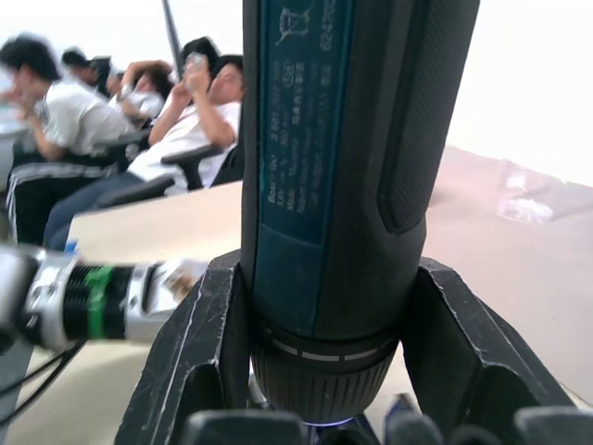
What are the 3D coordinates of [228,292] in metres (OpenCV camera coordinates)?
(-0.013, 0.014, 0.068)

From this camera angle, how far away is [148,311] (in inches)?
9.96

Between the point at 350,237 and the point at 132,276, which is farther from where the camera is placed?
the point at 132,276

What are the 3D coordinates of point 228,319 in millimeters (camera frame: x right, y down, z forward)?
(-12, 17, 62)

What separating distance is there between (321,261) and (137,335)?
0.24 meters

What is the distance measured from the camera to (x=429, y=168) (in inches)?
2.38

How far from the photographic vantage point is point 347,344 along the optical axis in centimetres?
7.0

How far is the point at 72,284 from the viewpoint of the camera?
25.1 cm

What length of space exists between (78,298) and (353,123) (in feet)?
0.86

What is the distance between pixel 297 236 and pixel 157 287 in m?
0.23

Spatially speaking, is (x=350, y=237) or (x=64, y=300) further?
(x=64, y=300)

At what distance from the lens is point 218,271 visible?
75 millimetres

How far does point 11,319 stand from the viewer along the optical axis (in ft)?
0.74

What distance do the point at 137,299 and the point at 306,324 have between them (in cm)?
22.3

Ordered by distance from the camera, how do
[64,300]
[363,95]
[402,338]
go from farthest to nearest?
[64,300], [402,338], [363,95]

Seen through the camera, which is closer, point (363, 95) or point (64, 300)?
point (363, 95)

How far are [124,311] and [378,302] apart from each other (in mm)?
235

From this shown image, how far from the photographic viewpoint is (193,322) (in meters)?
0.06

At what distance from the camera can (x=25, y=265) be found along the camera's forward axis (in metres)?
0.24

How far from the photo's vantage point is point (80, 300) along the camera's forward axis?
248 mm

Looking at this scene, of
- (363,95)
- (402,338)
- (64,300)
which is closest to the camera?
(363,95)

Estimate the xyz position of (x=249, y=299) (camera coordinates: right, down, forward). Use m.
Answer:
(-0.010, 0.017, 0.077)
